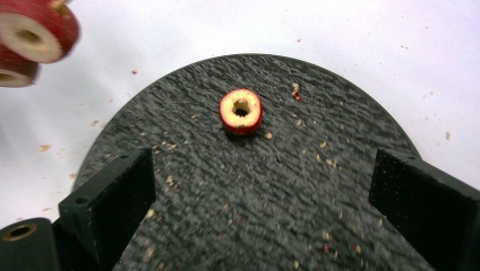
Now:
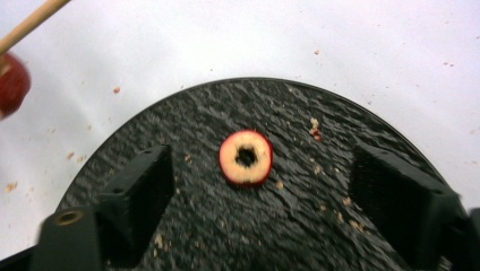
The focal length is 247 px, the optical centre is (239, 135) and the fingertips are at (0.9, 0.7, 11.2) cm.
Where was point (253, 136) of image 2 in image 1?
[247, 92]
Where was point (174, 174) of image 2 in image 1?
[182, 130]
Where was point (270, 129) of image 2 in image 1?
[260, 93]
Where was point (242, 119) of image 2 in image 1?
[238, 86]
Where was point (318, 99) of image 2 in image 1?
[298, 69]
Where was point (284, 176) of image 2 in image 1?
[272, 129]
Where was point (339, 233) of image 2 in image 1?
[317, 170]
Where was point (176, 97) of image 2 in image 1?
[184, 70]
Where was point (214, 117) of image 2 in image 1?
[216, 85]
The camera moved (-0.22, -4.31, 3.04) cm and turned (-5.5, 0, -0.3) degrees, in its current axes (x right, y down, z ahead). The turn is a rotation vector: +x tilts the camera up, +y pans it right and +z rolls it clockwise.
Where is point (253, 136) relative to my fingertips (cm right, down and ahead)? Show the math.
Same point in image 1: (247, 92)
Lens distortion: small
Corrected for the turn = (247, 92) rotated by (5.5, 0, 0.3) degrees = (247, 67)
Parallax in y = 67 - 136 = -69 px
Pixels from centre = 67 - 135 = -68 px
Depth = (focal length * move down - pixels from centre * move ahead) / parallax = (247 * (-4.31) - (-68) * 3.04) / (-69) = (-1064.57 - (-206.72)) / (-69) = -857.85 / (-69) = 12.4 cm
Right of the camera = (x - centre x) * depth / focal length = (253 - 239) * 12.4 / 247 = 0.7 cm
Down from the camera = (y - centre y) * depth / focal length = (136 - 135) * 12.4 / 247 = 0.1 cm
Offset = (right, down, depth) - fingertips = (0.7, 0.1, 12.4) - (0.9, 0.7, 11.2) = (-0.2, -0.6, 1.2) cm
Between the fingers? maybe
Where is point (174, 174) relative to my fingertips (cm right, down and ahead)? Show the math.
Same point in image 1: (182, 130)
Lens distortion: small
Corrected for the turn = (182, 130) rotated by (5.5, 0, 0.3) degrees = (182, 106)
Parallax in y = 106 - 174 = -68 px
Pixels from centre = 106 - 135 = -29 px
Depth = (focal length * move down - pixels from centre * move ahead) / parallax = (247 * (-4.31) - (-29) * 3.04) / (-68) = (-1064.57 - (-88.16)) / (-68) = -976.41 / (-68) = 14.4 cm
Right of the camera = (x - centre x) * depth / focal length = (174 - 239) * 14.4 / 247 = -3.8 cm
Down from the camera = (y - centre y) * depth / focal length = (174 - 135) * 14.4 / 247 = 2.3 cm
Offset = (right, down, depth) - fingertips = (-3.8, 2.3, 14.4) - (0.9, 0.7, 11.2) = (-4.7, 1.6, 3.2) cm
Between the fingers? no
